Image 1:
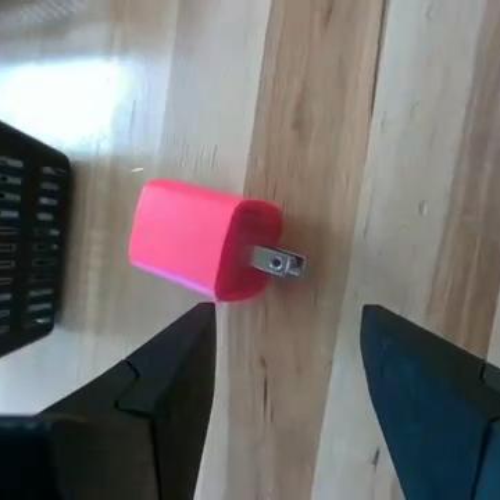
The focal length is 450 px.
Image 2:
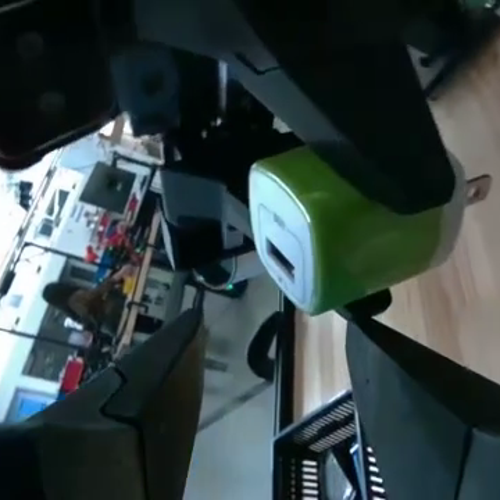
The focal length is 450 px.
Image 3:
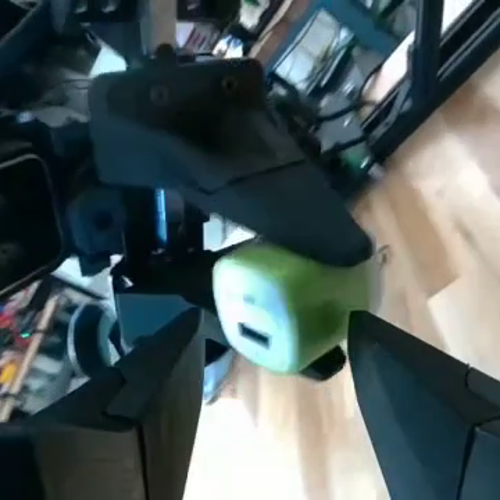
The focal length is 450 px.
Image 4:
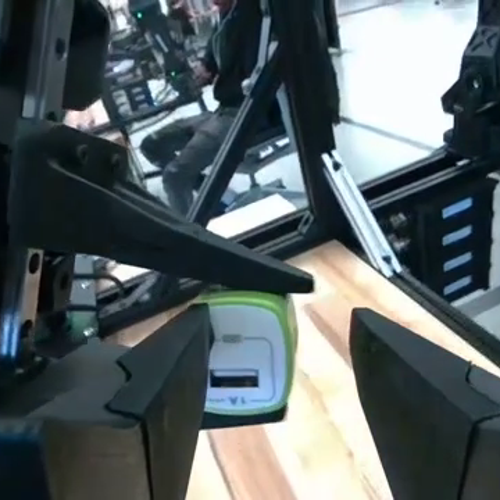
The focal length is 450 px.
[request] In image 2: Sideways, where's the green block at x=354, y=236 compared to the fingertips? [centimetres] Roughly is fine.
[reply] 1 centimetre right
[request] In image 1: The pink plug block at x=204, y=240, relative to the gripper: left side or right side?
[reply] left
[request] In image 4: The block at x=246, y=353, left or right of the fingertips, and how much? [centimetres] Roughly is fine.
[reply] 1 centimetre left
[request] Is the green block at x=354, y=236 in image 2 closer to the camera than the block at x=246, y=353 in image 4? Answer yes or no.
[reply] yes
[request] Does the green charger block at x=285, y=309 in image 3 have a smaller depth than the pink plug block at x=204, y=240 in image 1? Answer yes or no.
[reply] yes
